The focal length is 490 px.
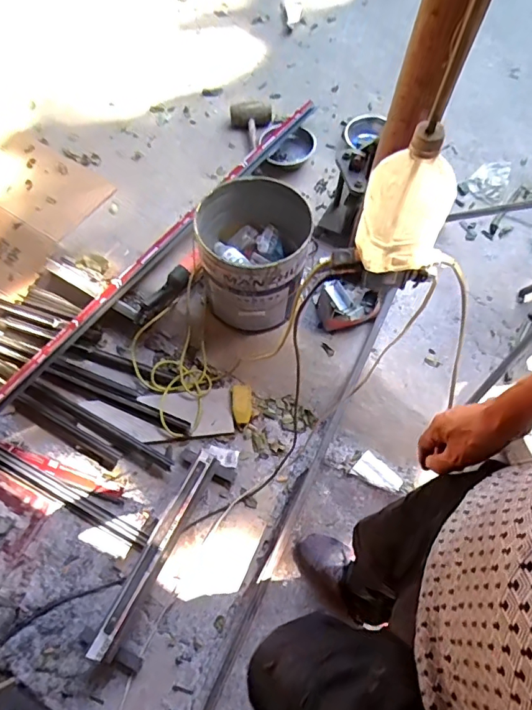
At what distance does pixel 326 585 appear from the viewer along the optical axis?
118.8cm

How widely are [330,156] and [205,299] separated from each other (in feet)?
2.23

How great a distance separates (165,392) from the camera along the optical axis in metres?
1.33

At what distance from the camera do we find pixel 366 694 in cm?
48.8

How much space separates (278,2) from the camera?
1859 mm

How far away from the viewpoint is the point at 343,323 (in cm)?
134.8

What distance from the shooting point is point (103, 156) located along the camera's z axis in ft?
5.18

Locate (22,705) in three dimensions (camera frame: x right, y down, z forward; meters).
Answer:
(-0.512, 0.737, 1.019)

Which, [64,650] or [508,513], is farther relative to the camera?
[64,650]

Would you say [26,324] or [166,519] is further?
[26,324]

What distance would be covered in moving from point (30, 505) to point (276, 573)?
2.100ft

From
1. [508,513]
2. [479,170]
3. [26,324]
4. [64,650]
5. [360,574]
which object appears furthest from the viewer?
[479,170]

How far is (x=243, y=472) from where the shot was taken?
129.0 centimetres

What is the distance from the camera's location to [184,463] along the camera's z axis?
1.28 m

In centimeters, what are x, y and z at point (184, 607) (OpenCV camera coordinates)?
(-19.5, 60.6, 116.8)

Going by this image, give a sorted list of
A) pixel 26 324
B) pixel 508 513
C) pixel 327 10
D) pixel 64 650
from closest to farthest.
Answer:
pixel 508 513, pixel 64 650, pixel 26 324, pixel 327 10

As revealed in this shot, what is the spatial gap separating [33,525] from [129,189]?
1.02 m

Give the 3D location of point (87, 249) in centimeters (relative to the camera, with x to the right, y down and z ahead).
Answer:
(-53.6, -31.6, 145.7)

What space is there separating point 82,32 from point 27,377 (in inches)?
54.84

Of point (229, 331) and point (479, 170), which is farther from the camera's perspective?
point (479, 170)

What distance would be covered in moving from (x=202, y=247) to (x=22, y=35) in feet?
4.83

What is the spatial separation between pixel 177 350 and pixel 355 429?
0.54m

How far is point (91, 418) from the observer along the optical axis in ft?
4.25
